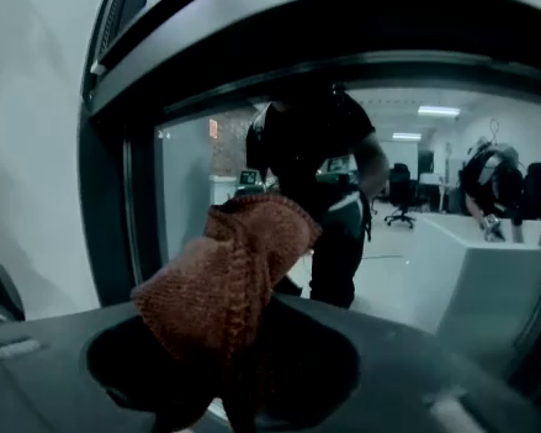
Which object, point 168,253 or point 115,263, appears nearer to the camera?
point 115,263

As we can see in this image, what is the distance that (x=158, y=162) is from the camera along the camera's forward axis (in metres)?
0.423

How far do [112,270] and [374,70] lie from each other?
1.947 ft

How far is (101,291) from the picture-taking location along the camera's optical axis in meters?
0.310

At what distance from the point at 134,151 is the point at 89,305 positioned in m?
0.409

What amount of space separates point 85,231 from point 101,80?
12.22 inches

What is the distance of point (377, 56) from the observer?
146 millimetres

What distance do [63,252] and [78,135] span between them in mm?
261

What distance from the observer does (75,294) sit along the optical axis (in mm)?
277

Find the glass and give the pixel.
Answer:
(197, 188)

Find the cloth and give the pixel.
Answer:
[229,275]

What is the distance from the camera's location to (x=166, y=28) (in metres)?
0.126

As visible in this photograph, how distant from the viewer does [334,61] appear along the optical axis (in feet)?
0.535

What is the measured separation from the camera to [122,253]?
14.04 inches

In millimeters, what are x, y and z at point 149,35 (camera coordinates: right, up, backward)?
(-138, 228, -137)

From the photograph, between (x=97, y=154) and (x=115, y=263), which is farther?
(x=115, y=263)

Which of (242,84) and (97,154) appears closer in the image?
(242,84)

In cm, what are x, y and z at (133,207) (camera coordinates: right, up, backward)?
(-32.4, 1.4, -37.0)

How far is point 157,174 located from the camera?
0.426 meters
